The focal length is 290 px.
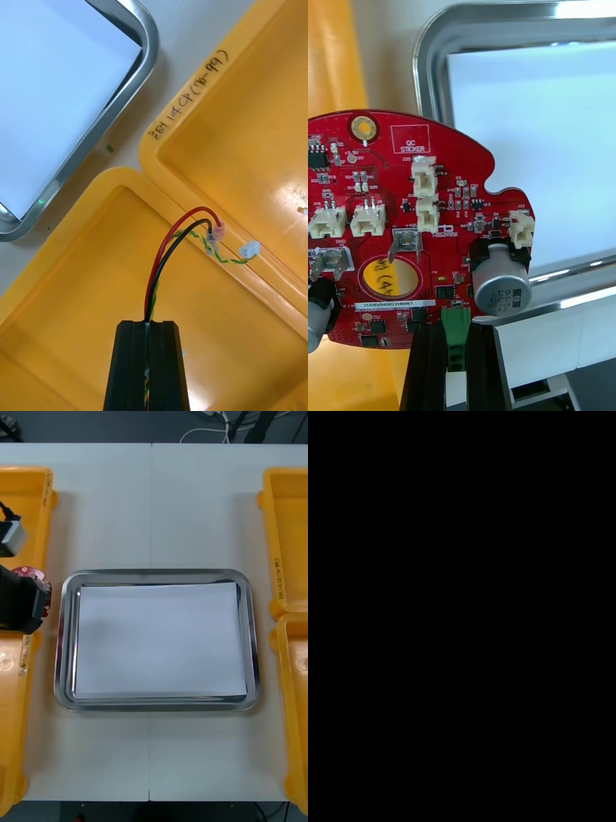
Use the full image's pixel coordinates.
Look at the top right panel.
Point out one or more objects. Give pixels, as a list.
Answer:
- round red circuit board (402,222)

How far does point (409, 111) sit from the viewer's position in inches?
8.62

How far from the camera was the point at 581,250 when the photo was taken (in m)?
0.298

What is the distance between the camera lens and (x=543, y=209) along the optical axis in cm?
27.1

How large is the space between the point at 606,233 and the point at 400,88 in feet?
0.807

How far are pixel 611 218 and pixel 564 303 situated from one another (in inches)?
3.92

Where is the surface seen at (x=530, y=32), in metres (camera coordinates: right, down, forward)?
(0.050, -0.127, 0.205)

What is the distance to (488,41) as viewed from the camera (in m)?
0.207

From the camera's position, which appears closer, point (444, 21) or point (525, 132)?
point (444, 21)

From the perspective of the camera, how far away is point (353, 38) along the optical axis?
0.637ft

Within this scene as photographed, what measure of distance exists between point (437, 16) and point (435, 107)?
5.6cm

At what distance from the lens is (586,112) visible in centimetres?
24.9

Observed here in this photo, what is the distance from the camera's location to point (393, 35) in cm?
19.9

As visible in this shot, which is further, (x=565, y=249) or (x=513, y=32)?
(x=565, y=249)

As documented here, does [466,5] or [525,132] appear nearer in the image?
[466,5]

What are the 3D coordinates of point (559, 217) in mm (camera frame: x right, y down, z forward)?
(95, 11, 278)

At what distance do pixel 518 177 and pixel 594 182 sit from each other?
80mm

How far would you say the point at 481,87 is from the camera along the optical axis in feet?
0.730
